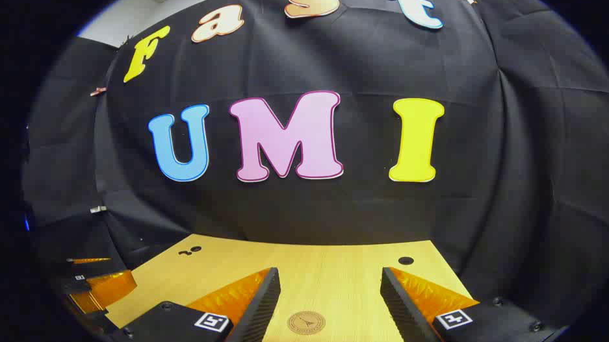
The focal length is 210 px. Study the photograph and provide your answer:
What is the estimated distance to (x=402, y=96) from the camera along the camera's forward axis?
1.780ft

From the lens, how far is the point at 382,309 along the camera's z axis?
35.5 cm

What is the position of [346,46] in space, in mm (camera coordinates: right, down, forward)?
(118, -443, 529)

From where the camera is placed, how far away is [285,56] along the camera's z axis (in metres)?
0.568

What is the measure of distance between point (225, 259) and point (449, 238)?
86.8 cm

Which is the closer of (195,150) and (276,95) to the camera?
(276,95)

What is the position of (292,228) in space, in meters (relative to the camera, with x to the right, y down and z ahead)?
(-0.048, 0.241, 0.748)

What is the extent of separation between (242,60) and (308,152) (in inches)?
16.91

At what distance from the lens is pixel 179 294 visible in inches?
17.10

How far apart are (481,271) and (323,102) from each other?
3.111 ft

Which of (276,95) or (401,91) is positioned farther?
(276,95)

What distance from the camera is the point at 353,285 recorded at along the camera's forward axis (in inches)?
18.74

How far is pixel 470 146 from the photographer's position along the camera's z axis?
1.731 feet

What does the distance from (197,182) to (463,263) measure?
1.190 meters

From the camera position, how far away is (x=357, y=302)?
1.315 ft

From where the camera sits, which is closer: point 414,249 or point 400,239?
point 414,249

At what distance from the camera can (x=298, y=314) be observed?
0.381 meters
